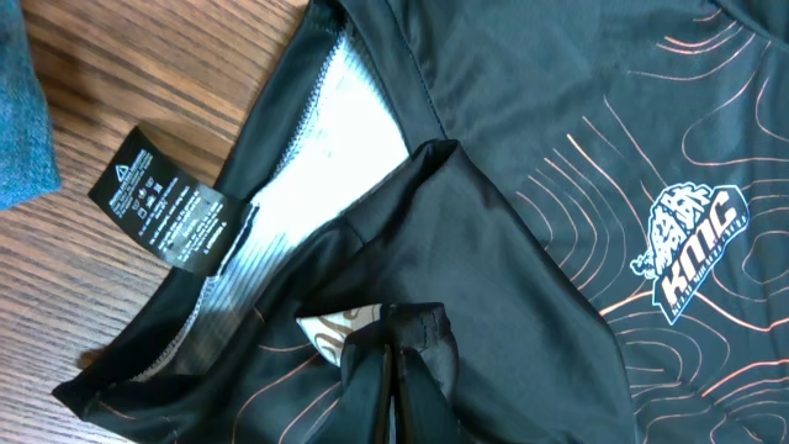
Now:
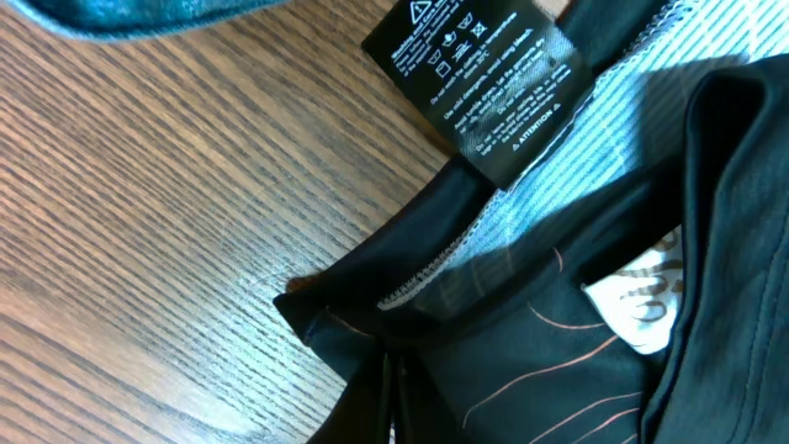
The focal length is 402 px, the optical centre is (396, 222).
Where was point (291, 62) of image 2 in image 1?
[31, 214]
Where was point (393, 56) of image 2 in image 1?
[110, 203]
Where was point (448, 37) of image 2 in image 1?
[141, 192]
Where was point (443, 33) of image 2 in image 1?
[138, 189]
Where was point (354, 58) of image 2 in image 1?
[84, 204]
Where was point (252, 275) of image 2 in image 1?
[33, 376]
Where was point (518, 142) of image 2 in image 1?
[207, 248]
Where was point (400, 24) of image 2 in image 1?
[111, 180]
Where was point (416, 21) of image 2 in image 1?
[121, 180]
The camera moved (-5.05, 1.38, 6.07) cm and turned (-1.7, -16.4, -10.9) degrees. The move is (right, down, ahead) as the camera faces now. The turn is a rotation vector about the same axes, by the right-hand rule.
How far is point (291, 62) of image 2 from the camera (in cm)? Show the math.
Match in image 1: (31, 214)
Lens distortion: small
Corrected for the turn = (31, 214) rotated by (1.7, 16.4, 10.9) degrees = (207, 157)
Parallax in y = 157 - 62 = 95 px
Pixels from centre = 157 - 222 = -65 px
Depth = (focal length × move down - pixels from centre × move ahead) / parallax = (402 × 1.38 - (-65) × 6.07) / 95 = (554.76 - (-394.55)) / 95 = 949.31 / 95 = 10.0 cm
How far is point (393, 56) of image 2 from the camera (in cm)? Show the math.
Match in image 1: (110, 203)
Lens distortion: small
Corrected for the turn = (110, 203) rotated by (1.7, 16.4, 10.9) degrees = (264, 158)
Parallax in x = 264 - 393 = -129 px
Pixels from centre = 264 - 396 = -132 px
Depth = (focal length × move right - pixels from centre × move ahead) / parallax = (402 × (-5.05) - (-132) × 6.07) / (-129) = (-2030.1 - (-801.24)) / (-129) = -1228.86 / (-129) = 9.5 cm
